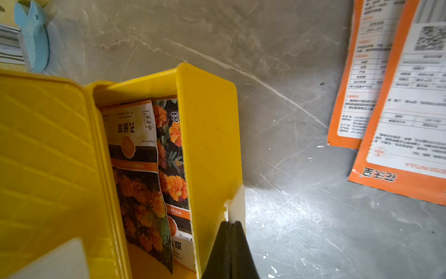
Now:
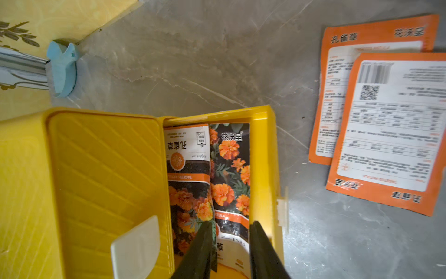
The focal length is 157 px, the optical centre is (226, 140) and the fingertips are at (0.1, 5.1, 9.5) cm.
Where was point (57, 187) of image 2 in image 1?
out of view
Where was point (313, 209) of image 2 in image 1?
[329, 205]
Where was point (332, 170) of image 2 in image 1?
[360, 156]
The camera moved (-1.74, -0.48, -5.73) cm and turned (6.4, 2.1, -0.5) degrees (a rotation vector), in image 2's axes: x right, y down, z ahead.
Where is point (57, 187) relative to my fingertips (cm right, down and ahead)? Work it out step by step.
Same point in image 1: out of view, so can't triangulate
Depth ≈ 8.2 cm
Right of the camera ≈ -8.9 cm
Down from the camera ≈ 2.3 cm
From the fingertips = (right, down, depth) − fingertips = (-8.9, 2.3, 8.2) − (0.1, 5.1, 9.5) = (-9.0, -2.8, -1.3) cm
Would closing now pinch that exact spot? no
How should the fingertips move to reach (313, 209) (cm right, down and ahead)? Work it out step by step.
Same point in image 1: (329, 205)
Lens distortion: small
Corrected for the turn = (329, 205) rotated by (-6.4, -2.1, 0.5) degrees = (326, 226)
Parallax in y = 226 − 209 = 17 px
Pixels from centre = 226 − 140 = 86 px
Depth = (focal length × move down − pixels from centre × move ahead) / parallax = (157 × (-0.48) − 86 × (-5.73)) / 17 = (-75.36 − (-492.78)) / 17 = 417.42 / 17 = 24.6 cm
Right of the camera ≈ 13.6 cm
Down from the camera ≈ 10.1 cm
From the fingertips = (right, down, depth) − fingertips = (13.6, 10.1, 24.6) − (0.1, 5.1, 9.5) = (13.5, 5.0, 15.1) cm
Would closing now pinch that exact spot? no
